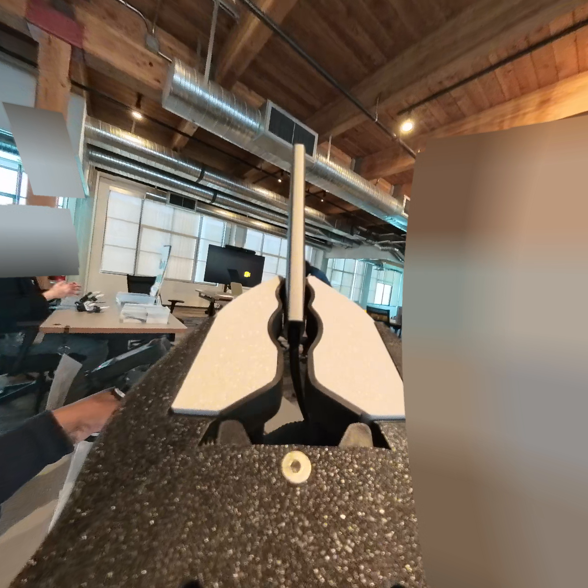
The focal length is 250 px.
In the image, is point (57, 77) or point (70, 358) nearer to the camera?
point (70, 358)

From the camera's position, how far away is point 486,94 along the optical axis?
259.6 centimetres

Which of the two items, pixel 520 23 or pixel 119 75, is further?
pixel 119 75

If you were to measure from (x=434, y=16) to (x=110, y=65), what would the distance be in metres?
2.802

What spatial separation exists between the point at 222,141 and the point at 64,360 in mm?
4198

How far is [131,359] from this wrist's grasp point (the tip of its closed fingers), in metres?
0.413

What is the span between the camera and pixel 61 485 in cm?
41.6

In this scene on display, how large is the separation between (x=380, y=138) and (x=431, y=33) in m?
1.447

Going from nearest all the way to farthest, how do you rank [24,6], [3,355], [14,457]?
[14,457] < [3,355] < [24,6]

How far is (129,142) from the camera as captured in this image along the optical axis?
12.192ft

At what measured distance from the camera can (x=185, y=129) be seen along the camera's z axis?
3.541 meters

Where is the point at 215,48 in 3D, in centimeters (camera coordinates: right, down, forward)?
(-79.2, -246.9, 247.8)

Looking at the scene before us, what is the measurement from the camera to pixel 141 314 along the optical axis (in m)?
1.745

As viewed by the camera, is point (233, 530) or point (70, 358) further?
point (70, 358)

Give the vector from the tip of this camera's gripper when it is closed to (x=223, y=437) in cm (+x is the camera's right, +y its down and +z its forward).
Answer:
(-1.7, 4.2, -8.7)

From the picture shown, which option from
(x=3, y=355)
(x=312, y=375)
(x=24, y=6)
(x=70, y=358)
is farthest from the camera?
(x=24, y=6)

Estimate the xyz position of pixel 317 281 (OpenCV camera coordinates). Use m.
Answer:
(0.012, -0.006, 0.120)

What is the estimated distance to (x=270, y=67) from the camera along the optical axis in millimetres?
2620

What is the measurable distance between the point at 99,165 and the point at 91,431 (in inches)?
214.73

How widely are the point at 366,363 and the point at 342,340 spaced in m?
0.012

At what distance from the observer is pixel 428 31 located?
6.779 ft

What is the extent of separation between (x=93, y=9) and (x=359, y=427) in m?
3.661

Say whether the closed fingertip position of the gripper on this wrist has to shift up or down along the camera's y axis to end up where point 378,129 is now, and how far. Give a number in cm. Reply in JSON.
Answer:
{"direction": "up", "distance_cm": 221.7}

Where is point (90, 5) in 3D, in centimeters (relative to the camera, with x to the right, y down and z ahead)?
(-173.7, -246.0, 210.5)

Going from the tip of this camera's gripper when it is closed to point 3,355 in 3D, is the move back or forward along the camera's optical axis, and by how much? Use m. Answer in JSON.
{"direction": "forward", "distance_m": 1.406}

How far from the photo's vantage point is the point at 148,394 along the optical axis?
0.067 m

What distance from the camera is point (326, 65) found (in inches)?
98.84
